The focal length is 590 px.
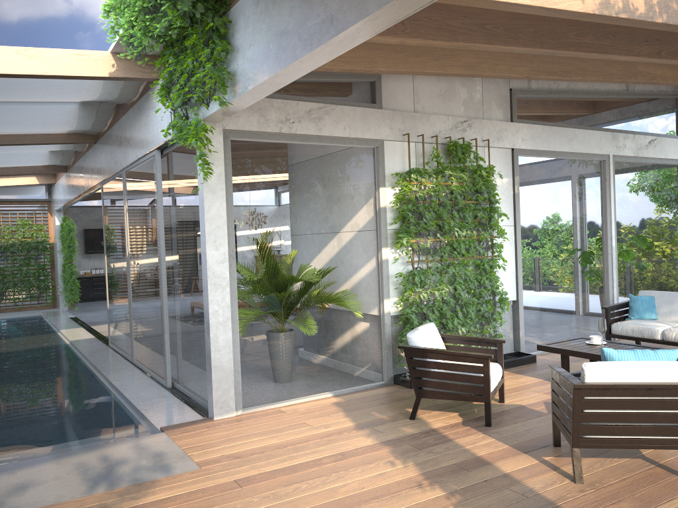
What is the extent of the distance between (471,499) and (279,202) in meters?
3.27

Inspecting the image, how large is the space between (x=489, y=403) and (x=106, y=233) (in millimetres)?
7068

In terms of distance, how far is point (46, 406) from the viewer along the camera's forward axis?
638 centimetres

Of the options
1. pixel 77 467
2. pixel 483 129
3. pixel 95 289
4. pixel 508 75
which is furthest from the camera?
pixel 95 289

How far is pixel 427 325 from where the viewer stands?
5476 millimetres

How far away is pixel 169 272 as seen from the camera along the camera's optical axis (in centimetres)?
675

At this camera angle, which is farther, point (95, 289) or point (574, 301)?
point (95, 289)

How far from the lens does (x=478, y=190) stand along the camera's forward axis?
685 cm

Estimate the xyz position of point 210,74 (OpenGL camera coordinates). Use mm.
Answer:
(-993, 1387, -4529)

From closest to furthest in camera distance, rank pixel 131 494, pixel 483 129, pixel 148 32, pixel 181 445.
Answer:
1. pixel 131 494
2. pixel 181 445
3. pixel 148 32
4. pixel 483 129

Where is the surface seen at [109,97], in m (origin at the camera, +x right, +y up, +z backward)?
(-2.87, 1.96, -7.34)

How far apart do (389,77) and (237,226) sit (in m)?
2.42

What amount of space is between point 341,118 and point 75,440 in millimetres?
3944

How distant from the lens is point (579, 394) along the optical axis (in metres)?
3.64

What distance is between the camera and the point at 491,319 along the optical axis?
22.7ft

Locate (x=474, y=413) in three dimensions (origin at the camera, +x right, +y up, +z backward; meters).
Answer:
(1.20, -1.42, -5.21)

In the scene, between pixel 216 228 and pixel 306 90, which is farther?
pixel 306 90

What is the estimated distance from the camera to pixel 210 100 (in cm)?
451

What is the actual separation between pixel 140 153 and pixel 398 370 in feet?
13.3

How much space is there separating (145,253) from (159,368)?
1.45 m

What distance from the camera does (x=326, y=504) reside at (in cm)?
353

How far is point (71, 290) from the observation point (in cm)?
1503
